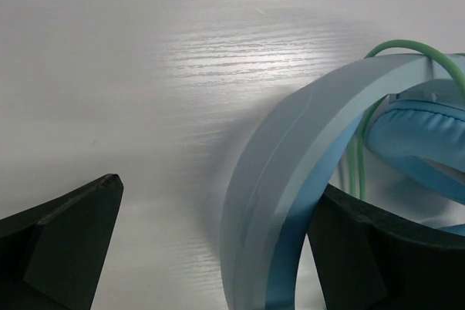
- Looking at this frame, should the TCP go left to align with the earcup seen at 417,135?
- No
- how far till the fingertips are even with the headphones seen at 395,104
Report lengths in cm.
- 3.7 cm
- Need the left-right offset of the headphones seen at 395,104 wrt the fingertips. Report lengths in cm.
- Right by 10.0 cm
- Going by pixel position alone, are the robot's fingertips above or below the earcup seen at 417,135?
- Below
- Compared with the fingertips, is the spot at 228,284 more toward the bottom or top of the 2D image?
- Bottom
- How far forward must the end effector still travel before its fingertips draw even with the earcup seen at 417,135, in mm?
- 18 mm
